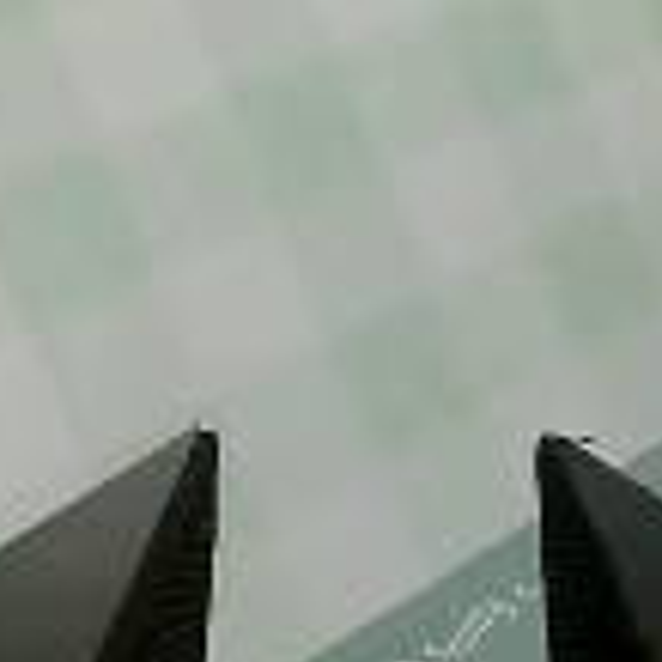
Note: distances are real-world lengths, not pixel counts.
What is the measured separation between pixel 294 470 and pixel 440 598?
60 millimetres

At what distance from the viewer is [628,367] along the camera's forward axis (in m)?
0.467

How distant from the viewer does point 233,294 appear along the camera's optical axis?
0.413 metres

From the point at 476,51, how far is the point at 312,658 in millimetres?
189

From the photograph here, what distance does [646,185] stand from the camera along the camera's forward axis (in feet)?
1.554

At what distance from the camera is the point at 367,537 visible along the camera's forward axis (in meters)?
0.426

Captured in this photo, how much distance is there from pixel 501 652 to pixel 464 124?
0.161 meters

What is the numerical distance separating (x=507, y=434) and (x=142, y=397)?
0.380 feet

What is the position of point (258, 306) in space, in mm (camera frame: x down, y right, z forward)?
(-7, -21, 416)

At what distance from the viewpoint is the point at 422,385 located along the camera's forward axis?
0.436 metres

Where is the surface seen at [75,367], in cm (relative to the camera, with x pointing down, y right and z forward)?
(1.0, -6.8, 39.3)

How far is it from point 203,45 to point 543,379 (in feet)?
0.480

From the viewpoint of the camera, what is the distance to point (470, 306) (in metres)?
0.445

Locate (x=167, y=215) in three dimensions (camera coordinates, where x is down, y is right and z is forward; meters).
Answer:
(-0.032, -0.045, 0.406)

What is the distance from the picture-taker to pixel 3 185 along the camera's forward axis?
38.7 centimetres

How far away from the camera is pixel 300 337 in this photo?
421 mm

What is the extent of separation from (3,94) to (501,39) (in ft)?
0.516

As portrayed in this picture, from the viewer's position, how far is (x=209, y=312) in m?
0.410
